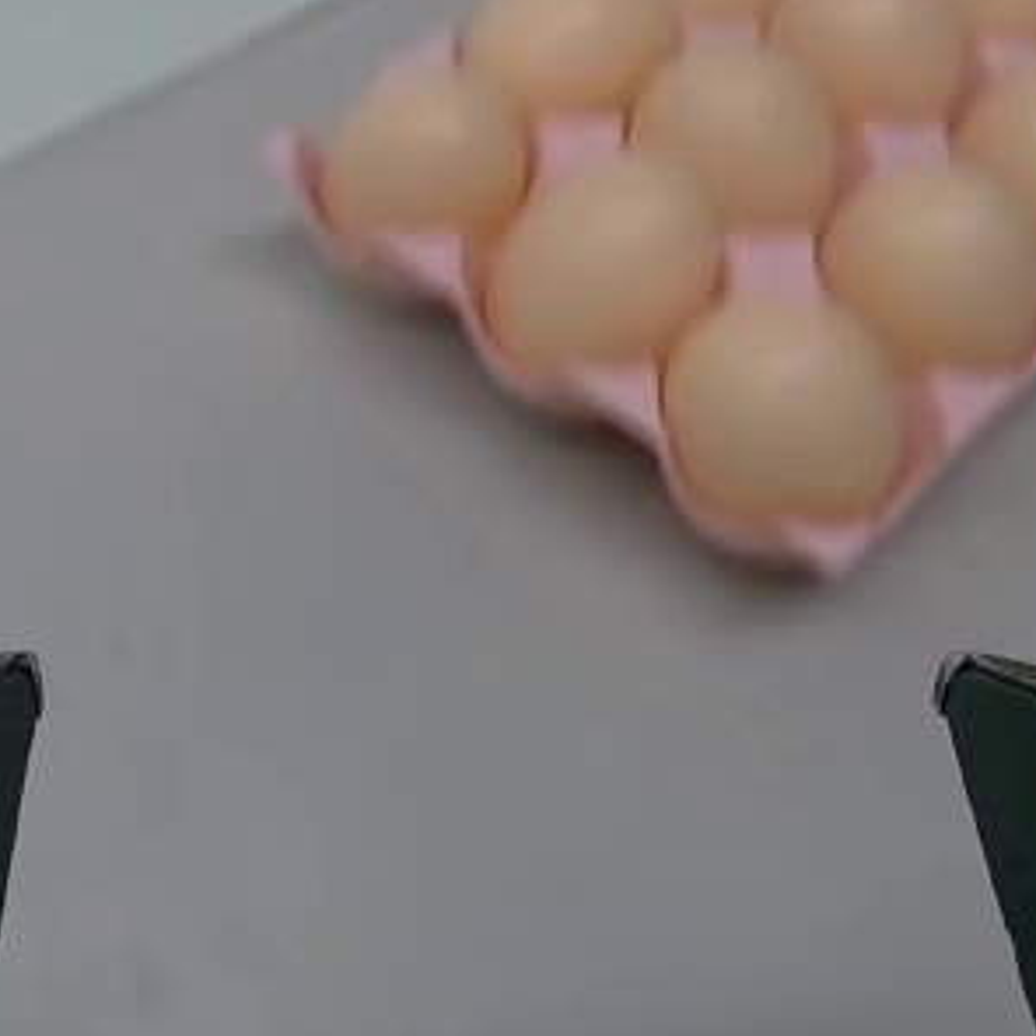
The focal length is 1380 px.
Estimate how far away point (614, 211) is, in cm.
23.4
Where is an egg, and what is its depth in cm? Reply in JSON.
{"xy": [607, 267], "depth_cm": 23.1}
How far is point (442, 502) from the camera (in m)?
0.25
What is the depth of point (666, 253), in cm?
23.4
